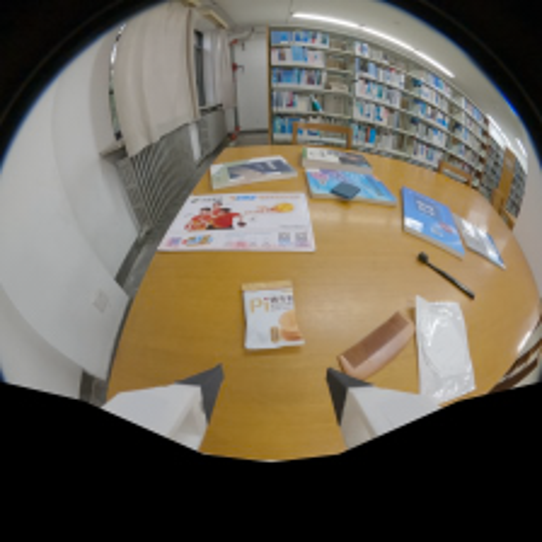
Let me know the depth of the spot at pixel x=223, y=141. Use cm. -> 344.6
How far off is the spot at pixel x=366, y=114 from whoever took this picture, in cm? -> 176.8
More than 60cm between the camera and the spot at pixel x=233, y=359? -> no
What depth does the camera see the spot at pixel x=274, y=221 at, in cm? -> 44.9
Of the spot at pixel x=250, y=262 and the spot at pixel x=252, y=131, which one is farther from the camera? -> spot at pixel x=252, y=131
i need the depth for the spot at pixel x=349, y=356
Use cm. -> 25.4
